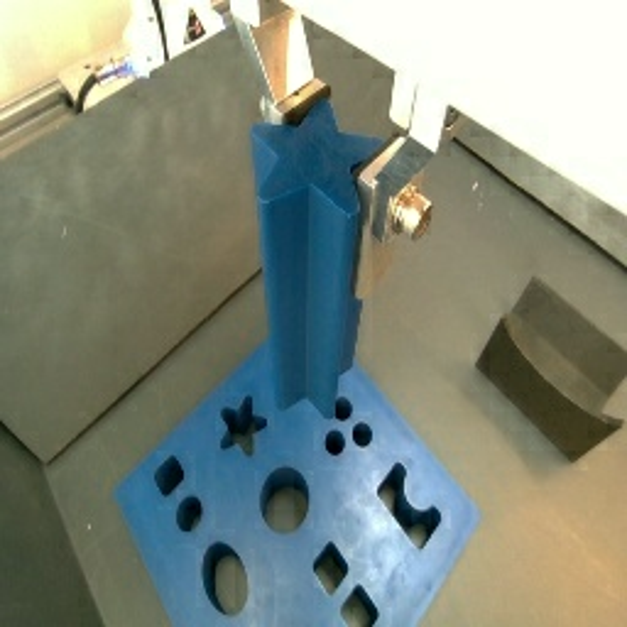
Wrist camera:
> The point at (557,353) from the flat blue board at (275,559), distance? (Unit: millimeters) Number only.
362
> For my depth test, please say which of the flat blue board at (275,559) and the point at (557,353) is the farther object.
point at (557,353)
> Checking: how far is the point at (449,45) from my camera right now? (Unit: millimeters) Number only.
72
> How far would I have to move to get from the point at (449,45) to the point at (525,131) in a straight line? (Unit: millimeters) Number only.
19
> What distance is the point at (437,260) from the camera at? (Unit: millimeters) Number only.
513
